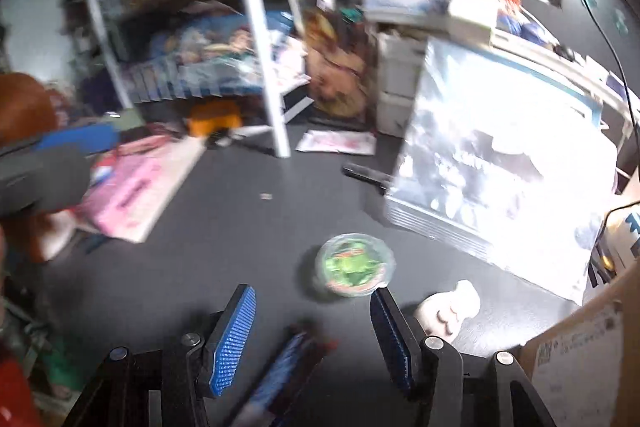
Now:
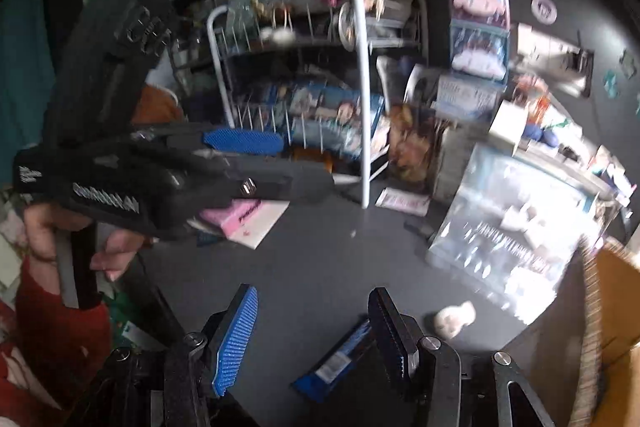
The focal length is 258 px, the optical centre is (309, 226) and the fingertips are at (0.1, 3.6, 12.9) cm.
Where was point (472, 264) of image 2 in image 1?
[457, 213]
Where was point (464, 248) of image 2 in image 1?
[439, 192]
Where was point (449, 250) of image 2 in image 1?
[416, 198]
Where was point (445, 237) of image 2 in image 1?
[408, 178]
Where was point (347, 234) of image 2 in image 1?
[258, 198]
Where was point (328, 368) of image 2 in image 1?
out of view
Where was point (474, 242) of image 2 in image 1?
[453, 180]
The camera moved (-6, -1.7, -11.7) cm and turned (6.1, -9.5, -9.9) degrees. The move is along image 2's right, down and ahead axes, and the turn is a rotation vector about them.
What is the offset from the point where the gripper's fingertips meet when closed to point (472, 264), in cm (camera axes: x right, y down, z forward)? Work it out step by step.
In image 1: (457, 213)
Lens distortion: too large to triangulate
Estimated depth ≈ 27.7 cm
Right of the camera ≈ 20.7 cm
Down from the camera ≈ 4.7 cm
From the fingertips = (right, down, depth) − fingertips = (20.7, 4.7, 27.7) − (0.1, 3.6, 12.9) = (20.6, 1.1, 14.8) cm
Would the fingertips close on that exact spot? no
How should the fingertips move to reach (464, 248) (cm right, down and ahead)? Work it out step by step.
In image 1: (439, 192)
Lens distortion: too large to triangulate
Estimated depth ≈ 28.6 cm
Right of the camera ≈ 19.8 cm
Down from the camera ≈ 2.9 cm
From the fingertips = (right, down, depth) − fingertips = (19.8, 2.9, 28.6) − (0.1, 3.6, 12.9) = (19.7, -0.7, 15.7) cm
Would the fingertips close on that exact spot? no
